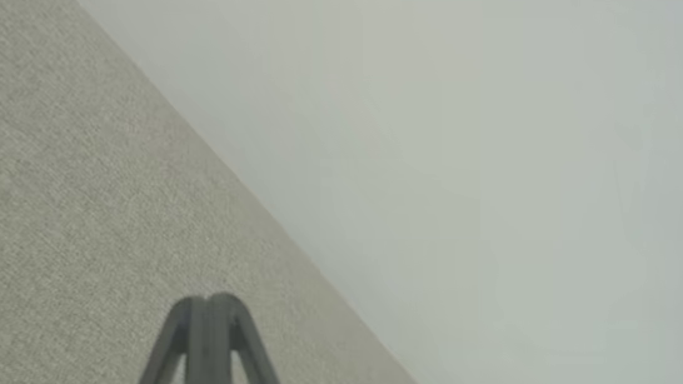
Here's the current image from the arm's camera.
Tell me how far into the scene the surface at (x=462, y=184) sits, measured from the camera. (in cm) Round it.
about 67 cm
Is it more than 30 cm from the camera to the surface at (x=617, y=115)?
yes
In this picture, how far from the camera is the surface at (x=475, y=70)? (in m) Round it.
about 0.60 m
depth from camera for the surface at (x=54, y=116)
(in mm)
about 275 mm
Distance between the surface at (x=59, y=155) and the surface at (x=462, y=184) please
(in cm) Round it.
about 47 cm
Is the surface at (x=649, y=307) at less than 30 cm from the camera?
no
